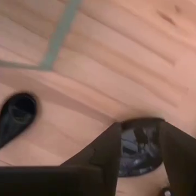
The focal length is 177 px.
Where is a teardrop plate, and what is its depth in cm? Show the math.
Position in the image: (14, 119)
Edge pixels: (0, 110), (20, 133)
Size in the image = √((20 - 0)² + (133 - 110)²) = 30 px
Physical size ≈ 4.4 cm
Depth = focal length × physical size / size in the image = 177 × 4.4 / 30 = 26.0 cm
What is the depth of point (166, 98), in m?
0.260
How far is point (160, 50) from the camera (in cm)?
25.2
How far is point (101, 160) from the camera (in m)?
0.061
